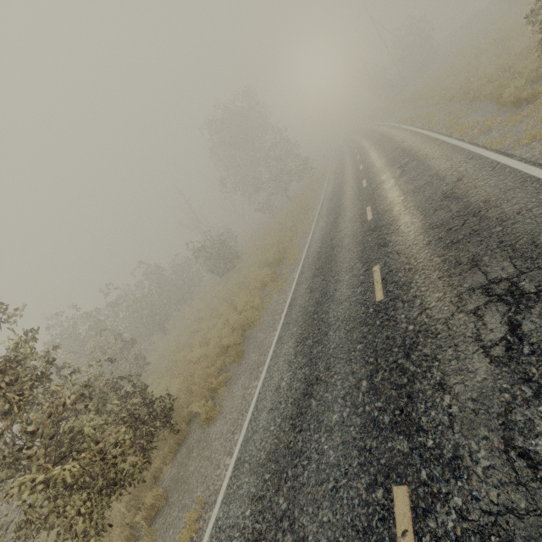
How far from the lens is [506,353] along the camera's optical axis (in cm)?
332

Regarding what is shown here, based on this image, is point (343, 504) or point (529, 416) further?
point (343, 504)

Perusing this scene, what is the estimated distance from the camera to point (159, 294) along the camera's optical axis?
28.2 meters

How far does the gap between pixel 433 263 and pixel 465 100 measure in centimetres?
1358

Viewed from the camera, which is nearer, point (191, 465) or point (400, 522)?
point (400, 522)

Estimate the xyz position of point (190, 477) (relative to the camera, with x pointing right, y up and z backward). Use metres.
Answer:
(-1.92, -4.94, -6.49)

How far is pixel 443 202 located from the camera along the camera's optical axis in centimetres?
719

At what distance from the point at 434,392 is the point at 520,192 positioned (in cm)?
465

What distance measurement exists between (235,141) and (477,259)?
94.6 feet

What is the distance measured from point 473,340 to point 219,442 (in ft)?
19.8

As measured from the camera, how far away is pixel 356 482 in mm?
3420

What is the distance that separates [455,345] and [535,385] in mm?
1007

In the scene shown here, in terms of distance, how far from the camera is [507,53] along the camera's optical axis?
14.2 meters

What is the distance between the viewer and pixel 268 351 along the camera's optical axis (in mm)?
8445

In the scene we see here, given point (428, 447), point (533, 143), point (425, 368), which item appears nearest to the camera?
point (428, 447)

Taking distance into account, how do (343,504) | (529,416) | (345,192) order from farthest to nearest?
(345,192), (343,504), (529,416)

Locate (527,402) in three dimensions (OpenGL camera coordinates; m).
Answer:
(2.66, -1.37, -2.82)

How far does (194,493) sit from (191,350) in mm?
9892

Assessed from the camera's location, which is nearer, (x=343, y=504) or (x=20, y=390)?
(x=343, y=504)

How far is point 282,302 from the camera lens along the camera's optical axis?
1081cm

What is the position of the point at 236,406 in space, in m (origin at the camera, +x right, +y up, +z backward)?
(-0.94, -3.71, -7.43)

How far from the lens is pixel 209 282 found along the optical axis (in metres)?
33.6

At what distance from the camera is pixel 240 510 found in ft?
14.6
